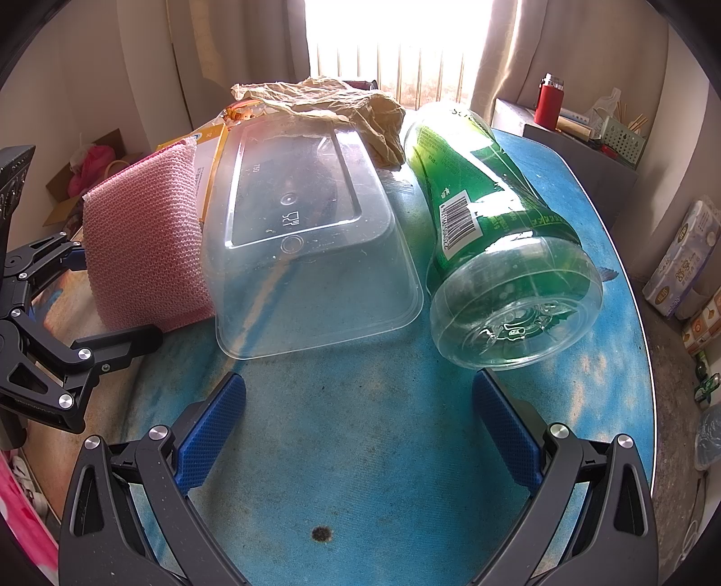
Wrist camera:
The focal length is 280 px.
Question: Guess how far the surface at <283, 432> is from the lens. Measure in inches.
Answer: Around 4.1 inches

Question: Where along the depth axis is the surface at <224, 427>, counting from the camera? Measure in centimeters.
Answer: Around 8.4 centimeters

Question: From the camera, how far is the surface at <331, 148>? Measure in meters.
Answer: Around 0.124 meters

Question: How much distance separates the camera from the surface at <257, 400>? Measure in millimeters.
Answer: Around 112 millimeters

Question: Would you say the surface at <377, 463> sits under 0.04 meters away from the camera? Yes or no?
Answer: No

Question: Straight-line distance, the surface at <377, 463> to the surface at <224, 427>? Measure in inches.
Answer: Around 2.3 inches

